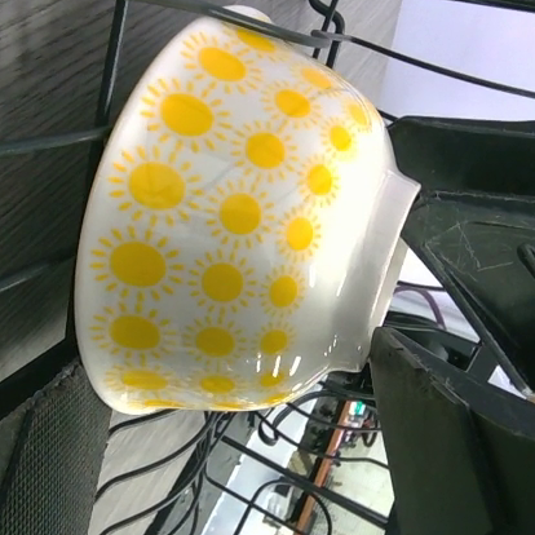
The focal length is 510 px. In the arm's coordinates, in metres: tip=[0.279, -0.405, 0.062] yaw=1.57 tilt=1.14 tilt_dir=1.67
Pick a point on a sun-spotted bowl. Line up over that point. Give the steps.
Sun-spotted bowl: pixel (239, 259)
Where the gripper would land: (111, 279)
Offset right in the picture ≈ -0.019 m (as if seen from straight overhead; perspective puts the point's pixel right of the landing spot)
Offset up in the picture ≈ 0.047 m
Picture right, in the arm's axes = (cos(yaw), sin(yaw)) = (cos(1.57), sin(1.57)) = (0.001, 1.000)
Picture up, in the arm's axes = (-sin(yaw), cos(yaw)) = (-1.000, 0.001)
Move = offset right × picture right + offset up × picture up = -0.019 × (0.001, 1.000) + 0.047 × (-1.000, 0.001) = (-0.047, -0.019) m
New position = tip + move = (0.279, -0.405) + (-0.047, -0.019) = (0.232, -0.424) m
Length of the move = √((-0.047)² + (-0.019)²) = 0.051 m
Lined up already (within 0.02 m)? 0.051 ≥ 0.02, so no
